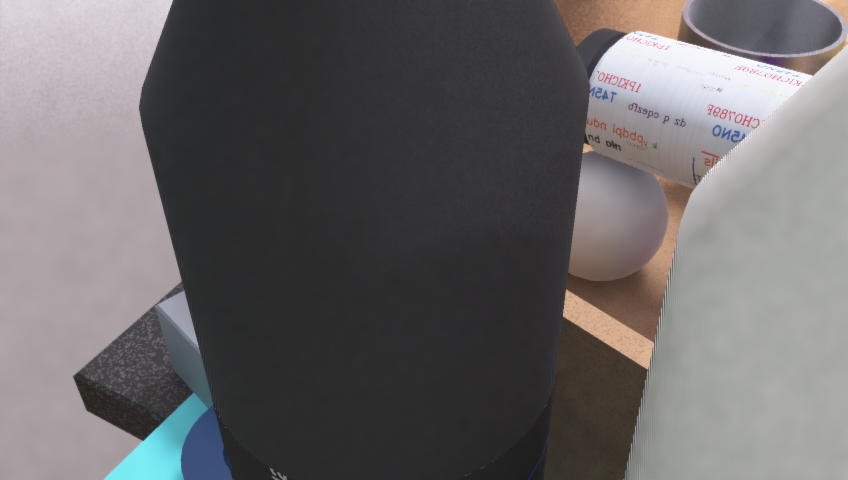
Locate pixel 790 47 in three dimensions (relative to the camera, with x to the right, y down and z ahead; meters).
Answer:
(0.220, -0.116, 0.535)

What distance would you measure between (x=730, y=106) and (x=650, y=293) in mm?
125

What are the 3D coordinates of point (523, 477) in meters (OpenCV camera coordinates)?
(0.024, 0.058, 0.217)

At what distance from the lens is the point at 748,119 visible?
0.360 meters

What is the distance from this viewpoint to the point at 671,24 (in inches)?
23.76

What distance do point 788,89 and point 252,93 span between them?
0.916ft

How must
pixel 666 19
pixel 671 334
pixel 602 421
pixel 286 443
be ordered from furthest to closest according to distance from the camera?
1. pixel 666 19
2. pixel 602 421
3. pixel 286 443
4. pixel 671 334

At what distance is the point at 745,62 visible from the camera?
1.244ft

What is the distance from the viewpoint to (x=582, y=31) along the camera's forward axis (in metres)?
0.527

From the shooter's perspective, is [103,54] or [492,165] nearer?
[492,165]

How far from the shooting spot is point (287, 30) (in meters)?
0.139

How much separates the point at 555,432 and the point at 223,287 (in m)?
0.184

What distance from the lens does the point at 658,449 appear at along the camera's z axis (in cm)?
14.8

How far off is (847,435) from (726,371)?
0.018 meters

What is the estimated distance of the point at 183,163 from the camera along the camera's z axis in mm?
152

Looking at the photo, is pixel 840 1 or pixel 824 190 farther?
pixel 840 1

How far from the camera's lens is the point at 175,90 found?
0.153 meters

